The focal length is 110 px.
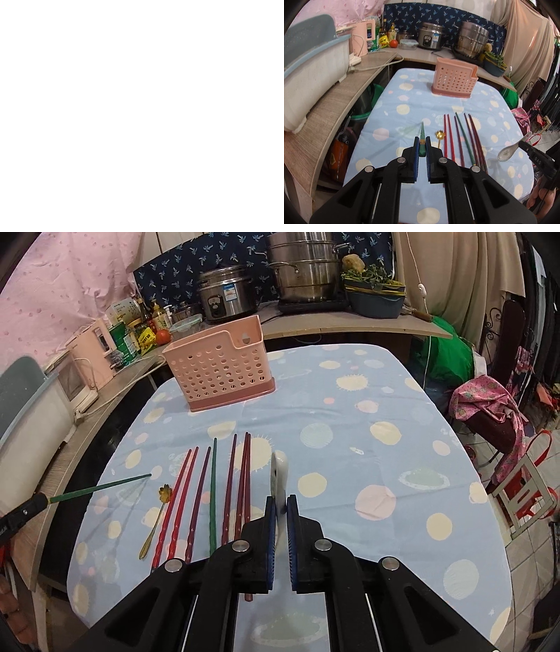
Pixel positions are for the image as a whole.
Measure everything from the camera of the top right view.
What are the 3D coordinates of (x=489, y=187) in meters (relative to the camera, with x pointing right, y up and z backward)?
(0.042, -0.047, -0.043)

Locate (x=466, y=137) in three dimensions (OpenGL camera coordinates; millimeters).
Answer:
(139, -82, -307)

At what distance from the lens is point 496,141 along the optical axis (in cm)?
30.6

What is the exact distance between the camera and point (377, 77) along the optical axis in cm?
69.6

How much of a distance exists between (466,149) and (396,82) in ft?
1.299

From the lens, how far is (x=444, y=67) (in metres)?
0.357

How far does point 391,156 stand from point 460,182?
0.749ft

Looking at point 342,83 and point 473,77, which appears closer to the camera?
point 342,83

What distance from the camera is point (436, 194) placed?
18.8 cm

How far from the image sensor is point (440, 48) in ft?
2.902

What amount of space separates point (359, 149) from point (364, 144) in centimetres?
1.9

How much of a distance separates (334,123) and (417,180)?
0.822 ft

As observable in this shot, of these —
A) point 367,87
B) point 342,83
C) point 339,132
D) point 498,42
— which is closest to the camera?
point 342,83

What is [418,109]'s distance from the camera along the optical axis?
0.368 metres

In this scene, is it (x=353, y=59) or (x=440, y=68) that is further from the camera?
(x=353, y=59)

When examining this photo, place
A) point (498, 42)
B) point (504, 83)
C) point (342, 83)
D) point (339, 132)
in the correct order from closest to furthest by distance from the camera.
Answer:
point (342, 83)
point (339, 132)
point (504, 83)
point (498, 42)

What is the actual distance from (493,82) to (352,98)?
995 mm

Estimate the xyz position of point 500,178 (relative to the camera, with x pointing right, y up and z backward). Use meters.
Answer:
(0.241, -0.204, -0.211)

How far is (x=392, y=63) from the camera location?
18.24 inches

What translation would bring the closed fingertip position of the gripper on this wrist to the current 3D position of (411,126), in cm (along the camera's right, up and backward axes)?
(-3.2, -0.9, -18.5)

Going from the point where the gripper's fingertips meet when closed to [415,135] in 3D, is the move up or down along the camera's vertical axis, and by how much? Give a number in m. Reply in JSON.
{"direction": "down", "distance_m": 0.032}

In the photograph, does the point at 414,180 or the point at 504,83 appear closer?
the point at 414,180

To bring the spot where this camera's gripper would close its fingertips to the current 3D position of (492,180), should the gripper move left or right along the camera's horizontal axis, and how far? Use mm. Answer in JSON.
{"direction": "right", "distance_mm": 45}

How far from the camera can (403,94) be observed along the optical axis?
414mm

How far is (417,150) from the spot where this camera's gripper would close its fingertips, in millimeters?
37

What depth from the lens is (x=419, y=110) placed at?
0.364 m

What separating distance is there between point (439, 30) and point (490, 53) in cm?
48.0
